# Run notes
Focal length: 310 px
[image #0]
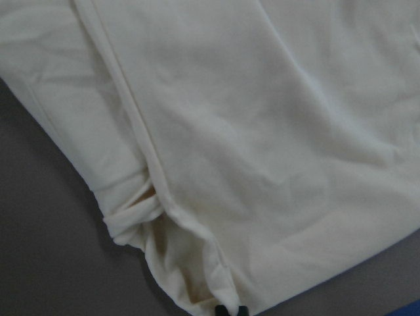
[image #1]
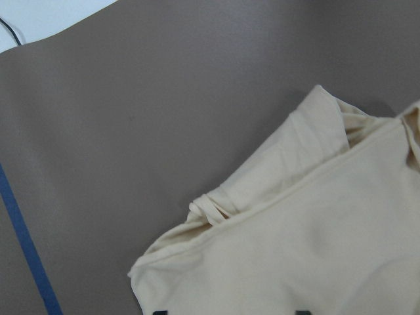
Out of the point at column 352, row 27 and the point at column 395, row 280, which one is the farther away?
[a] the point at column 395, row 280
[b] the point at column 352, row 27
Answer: [b]
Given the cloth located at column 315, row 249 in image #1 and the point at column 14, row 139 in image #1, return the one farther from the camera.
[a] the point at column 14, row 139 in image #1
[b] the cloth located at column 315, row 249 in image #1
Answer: [a]
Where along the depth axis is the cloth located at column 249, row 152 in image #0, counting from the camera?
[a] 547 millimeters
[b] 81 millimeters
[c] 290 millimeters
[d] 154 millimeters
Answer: [d]
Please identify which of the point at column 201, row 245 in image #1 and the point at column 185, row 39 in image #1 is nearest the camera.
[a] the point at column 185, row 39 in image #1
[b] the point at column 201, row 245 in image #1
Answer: [b]
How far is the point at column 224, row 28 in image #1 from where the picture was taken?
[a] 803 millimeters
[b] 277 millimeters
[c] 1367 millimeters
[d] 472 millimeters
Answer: [b]
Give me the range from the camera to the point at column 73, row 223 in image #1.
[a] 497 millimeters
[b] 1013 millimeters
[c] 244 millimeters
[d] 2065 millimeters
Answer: [c]
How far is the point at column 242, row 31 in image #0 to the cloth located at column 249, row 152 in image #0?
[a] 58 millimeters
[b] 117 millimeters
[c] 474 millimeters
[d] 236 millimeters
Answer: [a]
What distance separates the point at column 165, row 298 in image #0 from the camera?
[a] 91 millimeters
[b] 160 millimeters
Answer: [b]
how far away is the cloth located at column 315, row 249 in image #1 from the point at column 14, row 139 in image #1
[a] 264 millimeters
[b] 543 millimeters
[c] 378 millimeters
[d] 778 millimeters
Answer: [a]
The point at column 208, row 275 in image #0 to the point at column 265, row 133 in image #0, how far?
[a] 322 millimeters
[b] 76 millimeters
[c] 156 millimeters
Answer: [b]
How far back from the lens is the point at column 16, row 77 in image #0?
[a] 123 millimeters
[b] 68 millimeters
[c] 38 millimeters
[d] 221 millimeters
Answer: [a]
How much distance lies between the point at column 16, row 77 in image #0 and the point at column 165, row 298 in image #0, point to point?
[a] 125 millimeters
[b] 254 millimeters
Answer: [a]
